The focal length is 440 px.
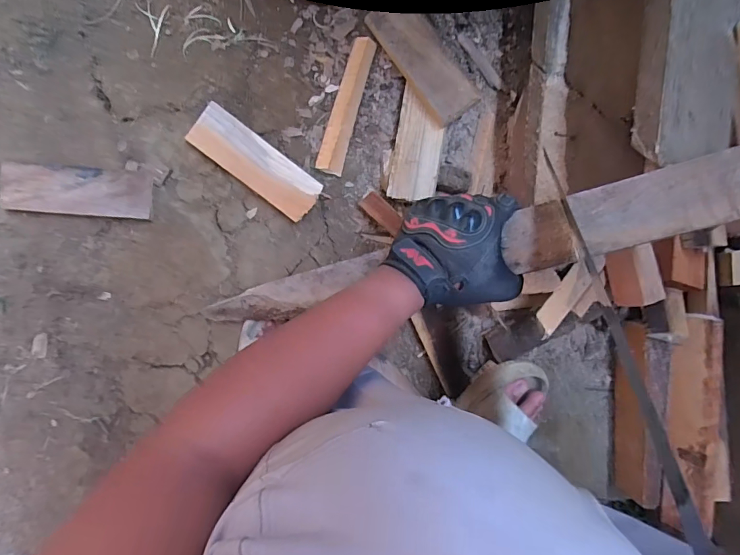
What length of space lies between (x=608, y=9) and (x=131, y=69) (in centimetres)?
57.4

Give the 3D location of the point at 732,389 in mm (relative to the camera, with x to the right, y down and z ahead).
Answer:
(482, 149, 578)

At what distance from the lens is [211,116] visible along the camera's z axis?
0.55m

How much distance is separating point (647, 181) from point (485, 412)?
1.015 ft

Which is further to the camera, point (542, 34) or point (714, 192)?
point (542, 34)

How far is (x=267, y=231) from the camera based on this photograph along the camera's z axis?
0.58 metres

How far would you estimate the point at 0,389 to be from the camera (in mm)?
570

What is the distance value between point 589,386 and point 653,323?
5.32 inches

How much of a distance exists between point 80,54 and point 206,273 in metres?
0.32

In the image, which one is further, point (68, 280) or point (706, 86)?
point (68, 280)

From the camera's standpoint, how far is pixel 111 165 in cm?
56.3

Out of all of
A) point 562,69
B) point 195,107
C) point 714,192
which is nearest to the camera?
point 714,192

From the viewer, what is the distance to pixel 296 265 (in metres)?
0.59

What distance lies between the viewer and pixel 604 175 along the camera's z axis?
1.519 ft

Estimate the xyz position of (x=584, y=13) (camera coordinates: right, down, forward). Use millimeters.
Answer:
(246, -303, 500)

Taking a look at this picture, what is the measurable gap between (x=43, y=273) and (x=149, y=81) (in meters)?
0.28

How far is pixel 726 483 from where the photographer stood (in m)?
0.57

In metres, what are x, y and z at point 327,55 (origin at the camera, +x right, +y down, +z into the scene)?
(-0.057, -0.292, 0.574)

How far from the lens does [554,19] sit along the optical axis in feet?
1.67

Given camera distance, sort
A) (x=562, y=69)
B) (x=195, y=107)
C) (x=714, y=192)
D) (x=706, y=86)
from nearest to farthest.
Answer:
(x=714, y=192)
(x=706, y=86)
(x=562, y=69)
(x=195, y=107)

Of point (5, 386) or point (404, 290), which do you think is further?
point (5, 386)

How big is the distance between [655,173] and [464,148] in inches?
10.27

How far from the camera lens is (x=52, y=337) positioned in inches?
22.14
